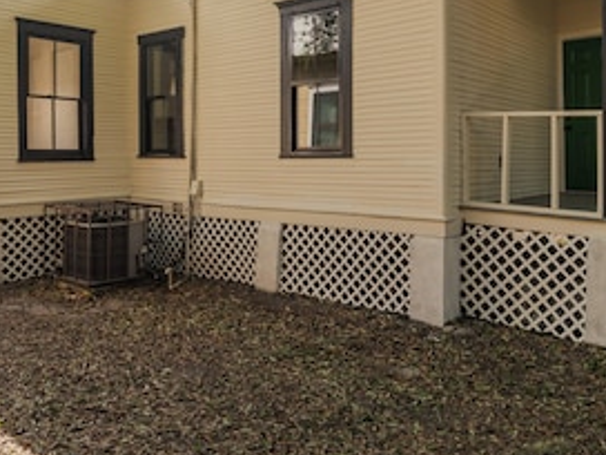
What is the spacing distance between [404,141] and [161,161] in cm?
413

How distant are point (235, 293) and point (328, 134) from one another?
2.25 meters

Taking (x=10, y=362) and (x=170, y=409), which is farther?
(x=10, y=362)

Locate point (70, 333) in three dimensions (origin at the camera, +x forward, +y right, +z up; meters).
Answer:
(6.39, -2.26, -1.00)

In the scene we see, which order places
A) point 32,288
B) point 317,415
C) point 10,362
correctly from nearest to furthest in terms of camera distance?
point 317,415
point 10,362
point 32,288

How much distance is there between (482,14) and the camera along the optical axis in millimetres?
6492

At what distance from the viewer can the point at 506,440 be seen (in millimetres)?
4006

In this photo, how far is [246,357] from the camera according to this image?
5563 mm

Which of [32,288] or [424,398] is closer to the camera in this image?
[424,398]

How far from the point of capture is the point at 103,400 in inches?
186

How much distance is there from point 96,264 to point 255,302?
2318mm

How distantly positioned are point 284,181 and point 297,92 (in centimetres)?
109

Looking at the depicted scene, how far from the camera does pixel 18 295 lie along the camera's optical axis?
7.99m

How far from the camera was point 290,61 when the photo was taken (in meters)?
7.33

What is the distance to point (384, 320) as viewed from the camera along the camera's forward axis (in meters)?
6.54

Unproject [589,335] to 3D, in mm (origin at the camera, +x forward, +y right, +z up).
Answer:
(5746, 2620, -966)

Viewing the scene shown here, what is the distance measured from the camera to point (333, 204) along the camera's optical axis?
23.3ft

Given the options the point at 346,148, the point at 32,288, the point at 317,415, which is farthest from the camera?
the point at 32,288

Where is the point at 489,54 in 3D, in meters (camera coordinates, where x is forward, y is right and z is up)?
(6.66, 2.06, 1.91)

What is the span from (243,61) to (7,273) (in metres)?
4.21

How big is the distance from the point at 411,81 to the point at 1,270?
5.89m

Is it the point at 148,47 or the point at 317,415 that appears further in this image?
the point at 148,47

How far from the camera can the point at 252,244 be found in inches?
320
